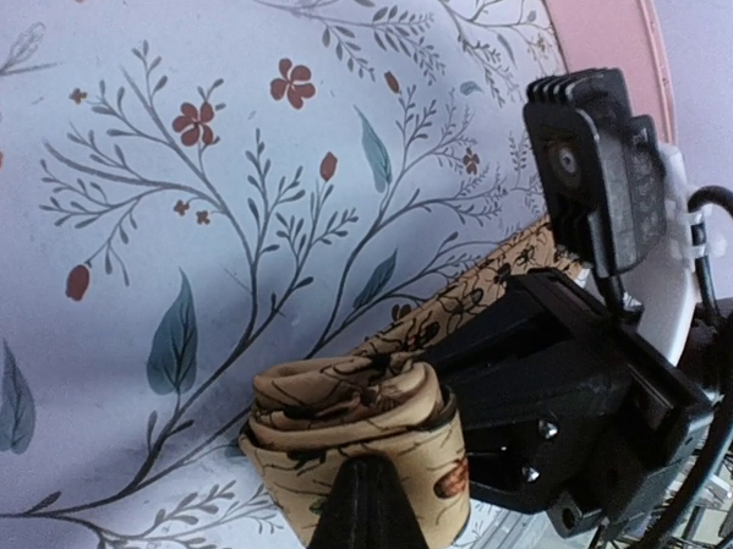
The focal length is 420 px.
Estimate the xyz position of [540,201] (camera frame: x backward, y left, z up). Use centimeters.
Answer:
(-26.1, -11.6, 4.9)

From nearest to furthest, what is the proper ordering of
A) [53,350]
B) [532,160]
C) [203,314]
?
[53,350]
[203,314]
[532,160]

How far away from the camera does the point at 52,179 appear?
0.243ft

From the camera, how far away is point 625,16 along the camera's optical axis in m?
0.23

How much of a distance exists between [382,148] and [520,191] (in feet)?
0.40

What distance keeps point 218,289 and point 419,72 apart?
0.399 feet

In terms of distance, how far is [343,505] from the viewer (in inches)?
2.86

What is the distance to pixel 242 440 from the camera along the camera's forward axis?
10.0 cm

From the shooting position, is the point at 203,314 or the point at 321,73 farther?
the point at 321,73

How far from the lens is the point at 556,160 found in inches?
4.11

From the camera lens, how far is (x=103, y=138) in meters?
0.08

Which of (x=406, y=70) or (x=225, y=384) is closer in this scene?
(x=225, y=384)

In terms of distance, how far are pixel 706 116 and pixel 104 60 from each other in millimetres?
676

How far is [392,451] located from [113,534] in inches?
3.19

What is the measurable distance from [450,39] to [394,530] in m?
0.20

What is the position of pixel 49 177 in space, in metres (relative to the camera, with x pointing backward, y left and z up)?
(-0.073, 0.071, 0.021)

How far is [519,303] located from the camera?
0.459 feet

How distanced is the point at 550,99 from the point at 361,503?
0.10 metres

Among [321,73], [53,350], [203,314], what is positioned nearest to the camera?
[53,350]

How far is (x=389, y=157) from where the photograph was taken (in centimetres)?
15.2

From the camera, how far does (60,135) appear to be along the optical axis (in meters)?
0.07

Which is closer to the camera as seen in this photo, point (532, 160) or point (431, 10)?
point (431, 10)

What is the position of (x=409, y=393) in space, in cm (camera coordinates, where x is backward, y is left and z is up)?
(-9.1, -1.0, -2.7)
